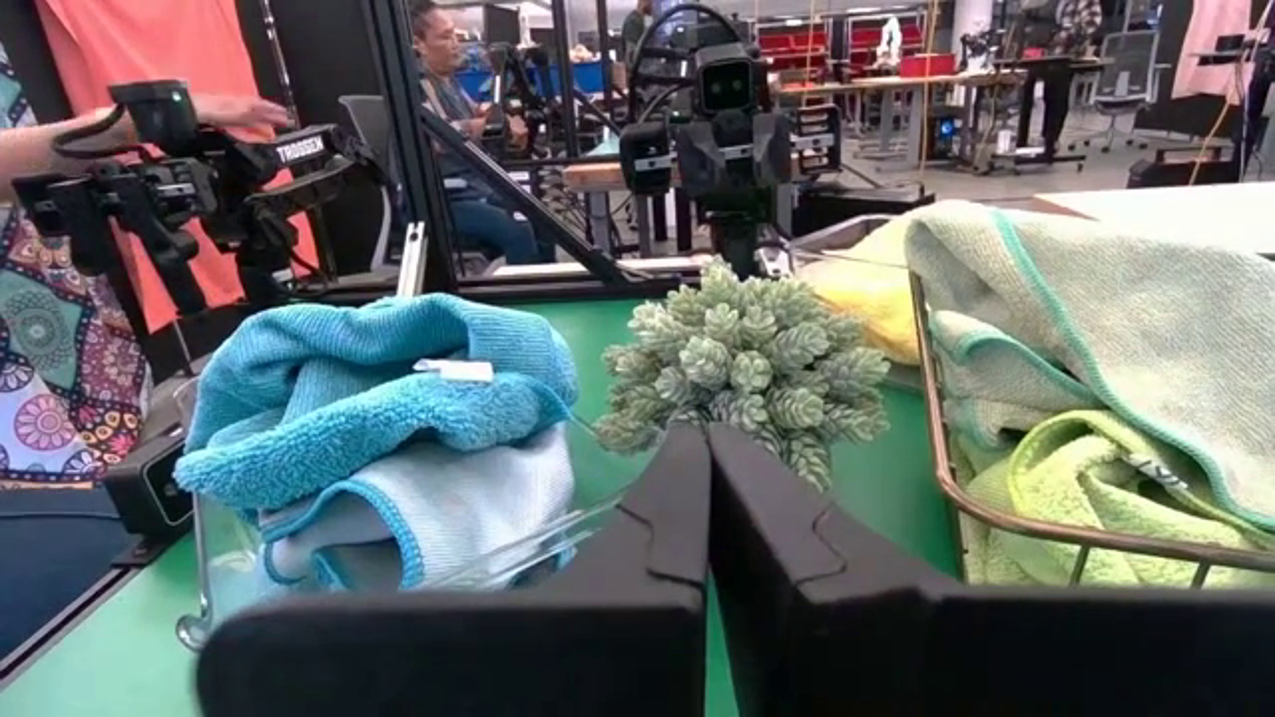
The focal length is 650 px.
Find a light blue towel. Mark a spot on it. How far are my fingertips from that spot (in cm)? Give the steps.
Where the fingertips would meet: at (700, 470), depth ≈ 10.9 cm
Light blue towel: at (343, 379), depth ≈ 25.7 cm
Forward = object depth − fingertip depth = 25.7 − 10.9 = 14.8 cm
Right of the fingertips ≈ -12.8 cm
Down from the fingertips ≈ -1.1 cm
Total distance = √(forward² + right² + down²) = √(14.8² + (-12.8)² + (-1.1)²) = 19.6 cm
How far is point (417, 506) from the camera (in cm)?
20.9
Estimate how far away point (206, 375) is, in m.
0.263
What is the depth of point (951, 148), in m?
5.255
